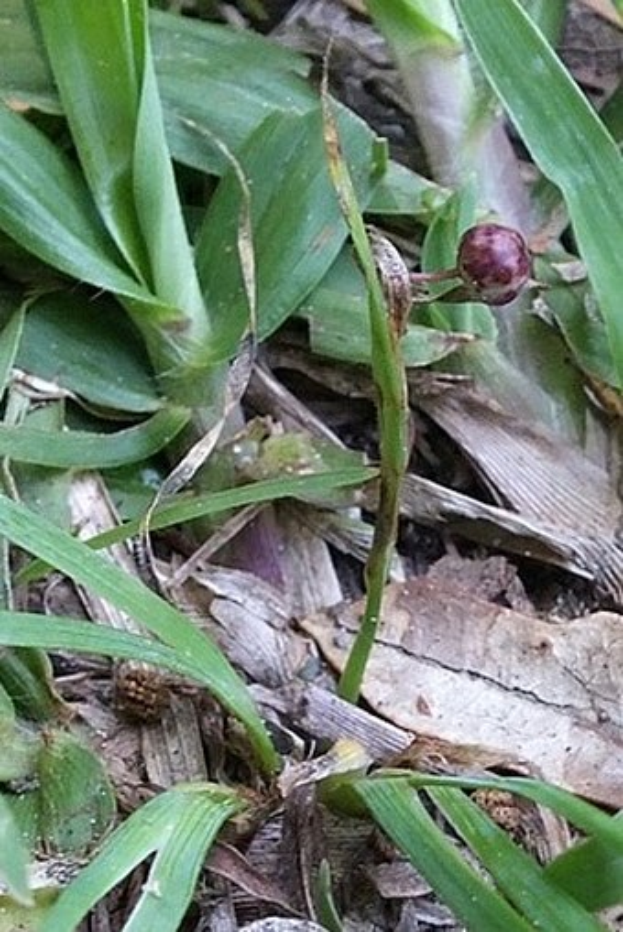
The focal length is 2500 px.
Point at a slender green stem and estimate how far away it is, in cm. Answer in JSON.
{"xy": [389, 392], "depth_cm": 14.6}
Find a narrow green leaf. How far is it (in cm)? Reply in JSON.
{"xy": [220, 504], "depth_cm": 16.1}
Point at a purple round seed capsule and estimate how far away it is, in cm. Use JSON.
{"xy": [493, 262], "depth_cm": 15.4}
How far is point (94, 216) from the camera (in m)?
0.172
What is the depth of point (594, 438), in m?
0.183
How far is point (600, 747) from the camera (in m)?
0.164
